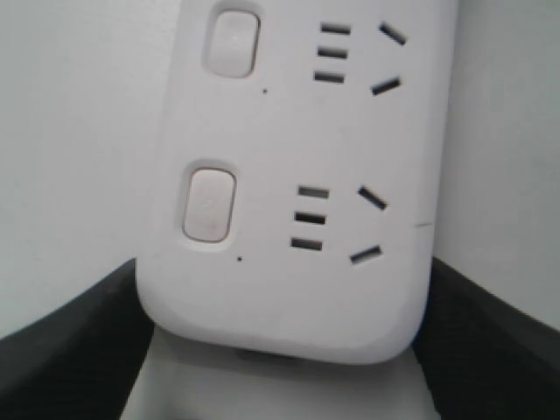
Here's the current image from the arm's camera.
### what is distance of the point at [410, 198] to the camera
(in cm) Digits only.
9.9

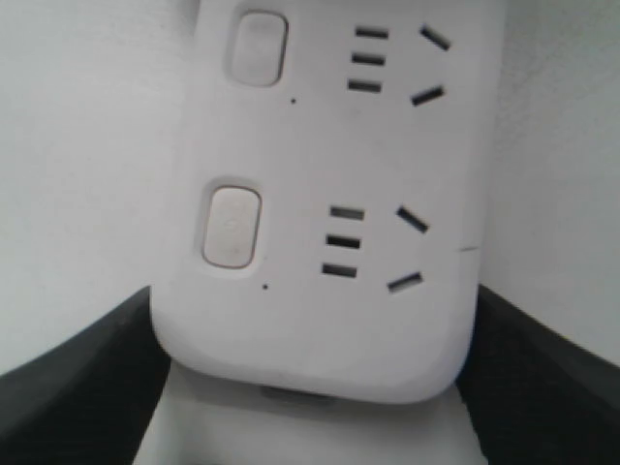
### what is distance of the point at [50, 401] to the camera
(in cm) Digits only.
7.2

